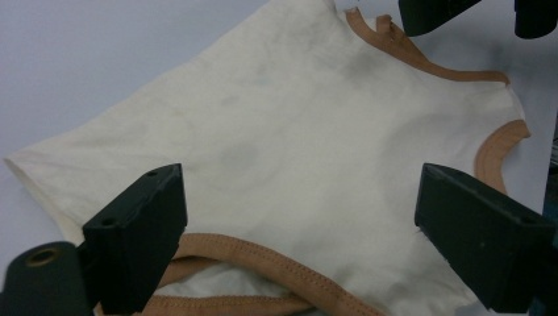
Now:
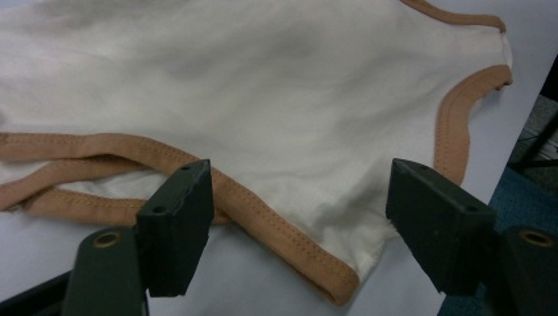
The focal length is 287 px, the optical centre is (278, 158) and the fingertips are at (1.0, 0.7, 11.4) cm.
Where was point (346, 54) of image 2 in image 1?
[375, 125]
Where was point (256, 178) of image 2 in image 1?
[328, 263]
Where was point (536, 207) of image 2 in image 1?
out of view
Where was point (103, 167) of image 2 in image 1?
[185, 267]
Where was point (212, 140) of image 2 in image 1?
[277, 228]
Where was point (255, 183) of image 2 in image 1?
[329, 269]
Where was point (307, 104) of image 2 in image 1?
[352, 181]
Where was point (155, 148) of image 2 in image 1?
[233, 245]
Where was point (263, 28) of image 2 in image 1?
[296, 110]
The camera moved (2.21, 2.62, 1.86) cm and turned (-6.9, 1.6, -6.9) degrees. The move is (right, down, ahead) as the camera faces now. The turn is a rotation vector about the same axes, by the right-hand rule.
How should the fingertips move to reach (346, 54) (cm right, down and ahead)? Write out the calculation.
Same point in image 1: (375, 125)
Lens distortion: small
Without the rotation = (375, 125) rotated by (6.9, -1.6, 6.9) degrees = (373, 102)
Disparity in y = 102 − 54 = 48 px
Pixels from centre = 102 − 158 = -56 px
Depth = (focal length × move down − pixels from centre × move ahead) ÷ disparity = (287 × 2.62 − (-56) × 1.86) ÷ 48 = (751.94 − (-104.16)) ÷ 48 = 856.1 ÷ 48 = 17.8 cm
Right of the camera = (x − centre x) × depth ÷ focal length = (346 − 278) × 17.8 ÷ 287 = 4.2 cm
Down from the camera = (y − centre y) × depth ÷ focal length = (54 − 158) × 17.8 ÷ 287 = -6.5 cm
From the fingertips = (right, down, depth) − fingertips = (4.2, -6.5, 17.8) − (1.0, 0.7, 11.4) = (3.2, -7.2, 6.4) cm
If I closed now, would that point be between the fingertips? no
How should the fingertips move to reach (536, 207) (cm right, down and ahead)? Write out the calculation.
Same point in image 1: out of view, so can't triangulate
Depth by eye ≈ 20.7 cm
Right of the camera ≈ 18.9 cm
Down from the camera ≈ 3.6 cm
From the fingertips = (right, down, depth) − fingertips = (18.9, 3.6, 20.7) − (1.0, 0.7, 11.4) = (17.9, 2.9, 9.3) cm
If I closed now, would that point be between the fingertips? no
